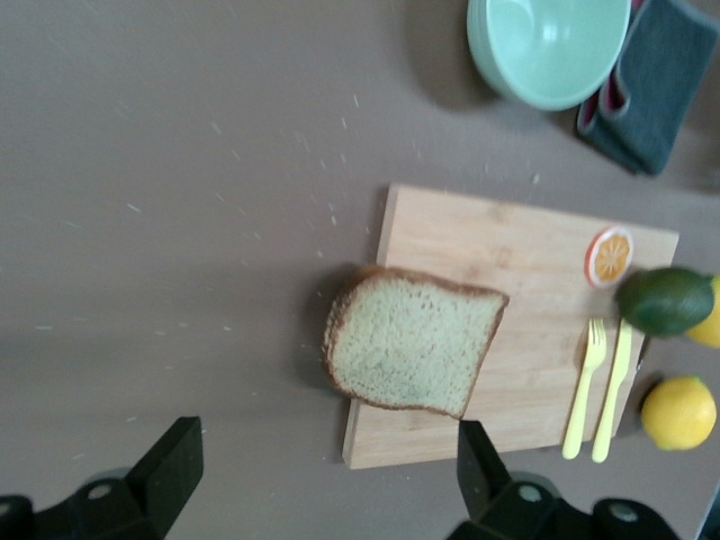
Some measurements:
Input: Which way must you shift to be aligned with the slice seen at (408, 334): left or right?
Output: The slice seen at (408, 334)? right.
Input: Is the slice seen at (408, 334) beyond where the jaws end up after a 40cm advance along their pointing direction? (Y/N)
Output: N.
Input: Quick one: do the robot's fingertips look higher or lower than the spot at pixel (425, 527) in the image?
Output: In the image, the robot's fingertips appear higher than the spot at pixel (425, 527).
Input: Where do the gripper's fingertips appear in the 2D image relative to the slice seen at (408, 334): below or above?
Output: In the 2D image, the gripper's fingertips are below the slice seen at (408, 334).
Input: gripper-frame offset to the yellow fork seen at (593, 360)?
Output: It's 0.241m right, 0.058m down and 0.256m forward in the gripper's frame.
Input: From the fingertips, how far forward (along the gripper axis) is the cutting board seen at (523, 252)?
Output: 0.217m.
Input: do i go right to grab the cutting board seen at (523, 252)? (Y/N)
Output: Y.
